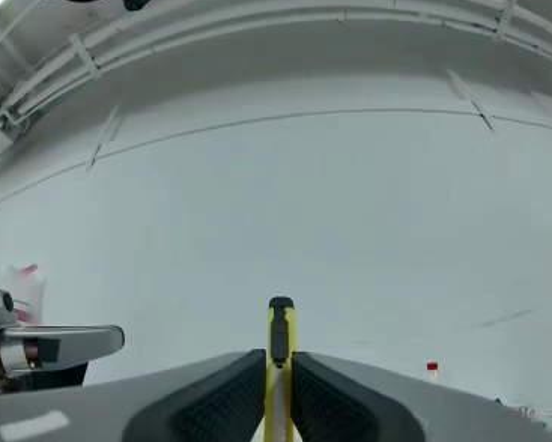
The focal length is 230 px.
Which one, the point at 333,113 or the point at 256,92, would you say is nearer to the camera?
the point at 333,113

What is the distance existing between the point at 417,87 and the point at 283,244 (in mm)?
1273

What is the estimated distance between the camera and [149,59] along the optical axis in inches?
73.37

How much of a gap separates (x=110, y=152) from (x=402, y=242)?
5.422 feet

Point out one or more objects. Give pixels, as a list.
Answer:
- yellow utility knife [279, 391]

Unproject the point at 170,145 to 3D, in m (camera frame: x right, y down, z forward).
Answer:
(-0.569, -0.421, 1.162)

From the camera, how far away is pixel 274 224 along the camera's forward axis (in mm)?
834

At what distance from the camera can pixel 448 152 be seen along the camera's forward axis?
2.882 ft

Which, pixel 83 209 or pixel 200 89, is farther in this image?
pixel 200 89

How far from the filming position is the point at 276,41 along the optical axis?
5.256 feet

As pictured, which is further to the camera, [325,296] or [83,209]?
[83,209]

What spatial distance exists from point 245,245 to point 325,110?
793 millimetres

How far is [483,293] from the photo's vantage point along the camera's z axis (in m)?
0.585

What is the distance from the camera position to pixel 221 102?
4.235 feet

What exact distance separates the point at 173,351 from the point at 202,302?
0.652 feet

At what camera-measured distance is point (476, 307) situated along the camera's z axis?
0.571 metres

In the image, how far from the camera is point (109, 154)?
1.245 m

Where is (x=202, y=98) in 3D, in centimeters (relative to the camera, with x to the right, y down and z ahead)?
(-46.8, -79.1, 135.2)
